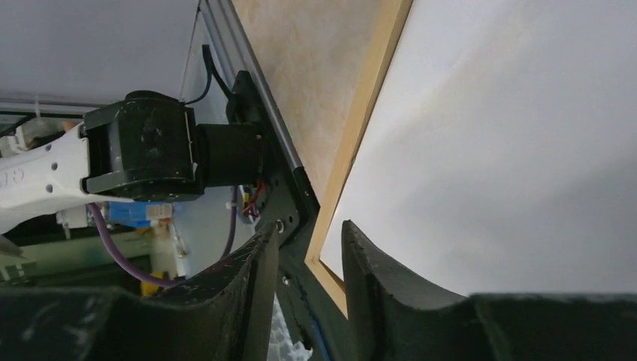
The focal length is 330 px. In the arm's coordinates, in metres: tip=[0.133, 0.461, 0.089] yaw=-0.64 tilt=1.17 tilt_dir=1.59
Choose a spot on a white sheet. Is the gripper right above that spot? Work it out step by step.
White sheet: pixel (490, 193)
Going straight down, the gripper lands at: (414, 214)
Offset right in the picture: about 0.044 m
Offset up in the picture: about 0.016 m
Picture right, in the arm's axes = (cos(yaw), sin(yaw)) = (cos(-0.64), sin(-0.64)) = (0.802, -0.597)
Picture up, in the arm's axes = (-sin(yaw), cos(yaw)) = (0.597, 0.802)
Move = offset right * picture right + offset up * picture up = 0.044 * (0.802, -0.597) + 0.016 * (0.597, 0.802) = (0.045, -0.013) m
New position = tip + move = (0.133, 0.461) + (0.045, -0.013) = (0.178, 0.448) m
Distance to move = sqrt(0.045^2 + (-0.013)^2) = 0.047 m
Lined up (within 0.02 m)? 0.047 >= 0.02, so no
